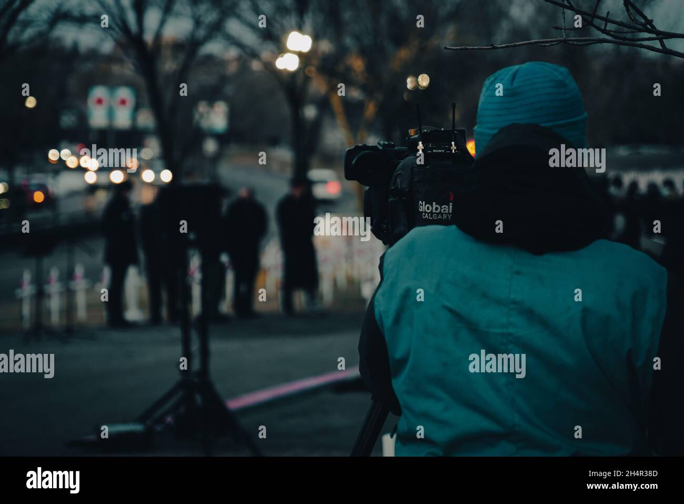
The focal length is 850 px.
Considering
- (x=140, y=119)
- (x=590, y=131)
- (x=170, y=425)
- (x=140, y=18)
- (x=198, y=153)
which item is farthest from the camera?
(x=198, y=153)

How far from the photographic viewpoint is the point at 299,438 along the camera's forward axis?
275 inches

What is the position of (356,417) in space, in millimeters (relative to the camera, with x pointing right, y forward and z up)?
(135, 7641, -1489)

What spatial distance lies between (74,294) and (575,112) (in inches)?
651

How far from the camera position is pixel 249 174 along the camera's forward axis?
68.2 meters

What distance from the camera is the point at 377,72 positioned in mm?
16828

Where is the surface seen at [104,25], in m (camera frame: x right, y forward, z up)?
(-2.13, 7.62, 2.03)

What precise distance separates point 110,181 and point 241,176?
52108 millimetres

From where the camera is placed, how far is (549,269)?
6.24ft

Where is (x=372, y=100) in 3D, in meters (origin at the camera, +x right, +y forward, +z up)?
(0.60, 16.94, 3.03)

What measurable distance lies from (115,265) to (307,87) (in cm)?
707

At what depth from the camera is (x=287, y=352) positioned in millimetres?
10555

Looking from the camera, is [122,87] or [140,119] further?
[140,119]

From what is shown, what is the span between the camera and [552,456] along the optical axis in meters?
1.93

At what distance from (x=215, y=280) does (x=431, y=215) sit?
9490 millimetres

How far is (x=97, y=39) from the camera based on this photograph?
12234mm

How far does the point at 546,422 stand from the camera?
74.4 inches

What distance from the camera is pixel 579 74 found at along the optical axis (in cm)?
1694

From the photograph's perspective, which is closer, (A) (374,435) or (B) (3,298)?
(A) (374,435)

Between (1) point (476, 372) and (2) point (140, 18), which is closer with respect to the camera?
(1) point (476, 372)

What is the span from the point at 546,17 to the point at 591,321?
1970 centimetres

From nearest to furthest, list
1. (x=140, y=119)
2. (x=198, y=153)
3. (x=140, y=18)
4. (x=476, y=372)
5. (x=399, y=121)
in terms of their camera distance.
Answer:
(x=476, y=372) → (x=140, y=18) → (x=399, y=121) → (x=140, y=119) → (x=198, y=153)

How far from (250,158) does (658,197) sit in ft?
216
